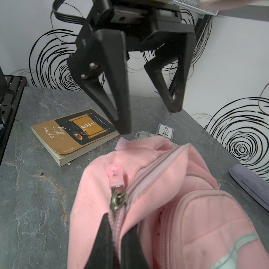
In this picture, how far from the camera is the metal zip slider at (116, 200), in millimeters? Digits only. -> 89
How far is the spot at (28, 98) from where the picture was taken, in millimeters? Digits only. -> 466
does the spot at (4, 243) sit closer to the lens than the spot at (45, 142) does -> yes
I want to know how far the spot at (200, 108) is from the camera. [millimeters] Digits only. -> 770
